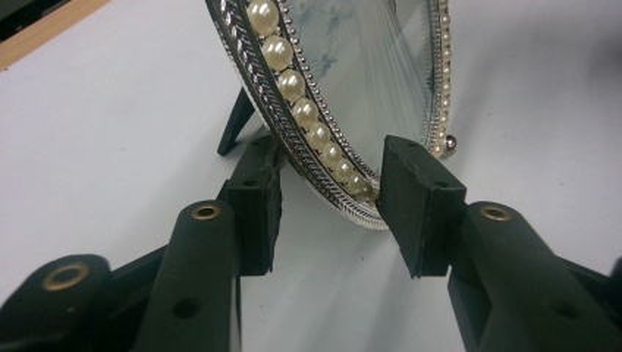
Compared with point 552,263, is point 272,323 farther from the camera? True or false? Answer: true
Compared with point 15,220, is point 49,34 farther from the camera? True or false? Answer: true
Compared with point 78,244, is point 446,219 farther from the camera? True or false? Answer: false
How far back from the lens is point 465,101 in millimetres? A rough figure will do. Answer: 206 mm
